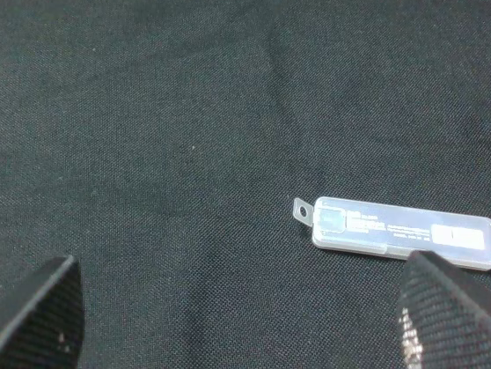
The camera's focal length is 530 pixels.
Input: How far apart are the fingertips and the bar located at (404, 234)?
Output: 27.5 centimeters
